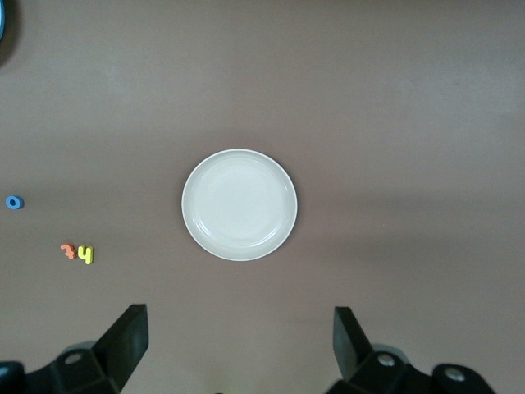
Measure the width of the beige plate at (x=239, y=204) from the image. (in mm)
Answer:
202 mm
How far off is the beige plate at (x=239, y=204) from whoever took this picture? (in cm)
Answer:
56.7 cm
